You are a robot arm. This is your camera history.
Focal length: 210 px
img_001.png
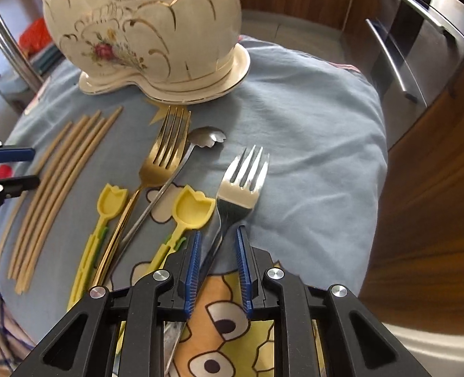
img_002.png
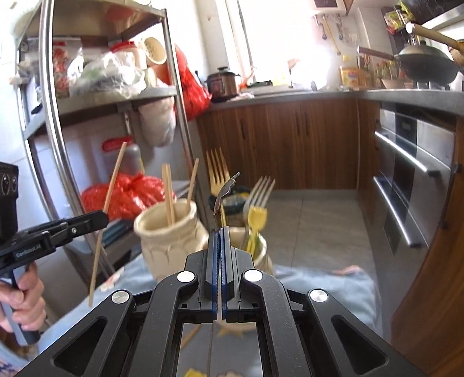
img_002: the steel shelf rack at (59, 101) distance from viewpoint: 34.0 centimeters
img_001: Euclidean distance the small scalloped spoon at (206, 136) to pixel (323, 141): 8.8 centimeters
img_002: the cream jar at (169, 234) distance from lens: 21.7 centimeters
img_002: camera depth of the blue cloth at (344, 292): 24.6 centimeters
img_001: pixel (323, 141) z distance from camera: 14.7 centimeters
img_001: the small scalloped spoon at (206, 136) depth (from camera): 14.7 centimeters
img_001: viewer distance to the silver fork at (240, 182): 12.9 centimeters
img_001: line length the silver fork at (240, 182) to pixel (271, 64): 13.0 centimeters
